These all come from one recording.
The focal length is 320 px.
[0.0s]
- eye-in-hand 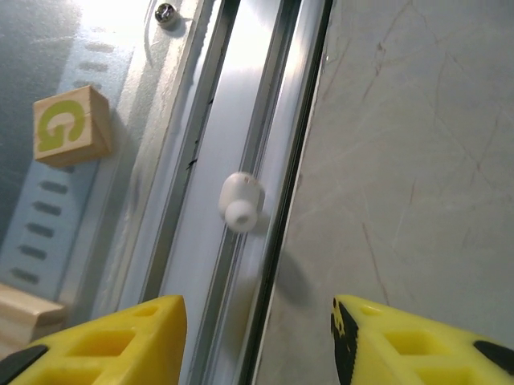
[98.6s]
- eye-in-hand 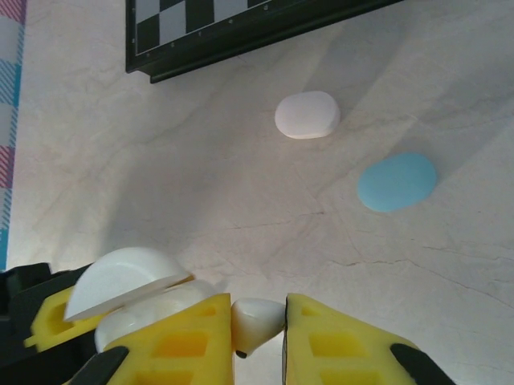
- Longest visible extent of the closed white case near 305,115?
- 6.1 cm.
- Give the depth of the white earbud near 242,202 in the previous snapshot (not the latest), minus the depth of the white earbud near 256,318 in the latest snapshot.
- 3.3 cm.
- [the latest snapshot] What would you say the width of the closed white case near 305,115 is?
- 4.2 cm.
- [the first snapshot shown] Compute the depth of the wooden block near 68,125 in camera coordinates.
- 13.8 cm.
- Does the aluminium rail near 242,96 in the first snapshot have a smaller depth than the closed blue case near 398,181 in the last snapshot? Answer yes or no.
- Yes.
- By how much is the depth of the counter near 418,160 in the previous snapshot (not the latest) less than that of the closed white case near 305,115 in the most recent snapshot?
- 16.7 cm.
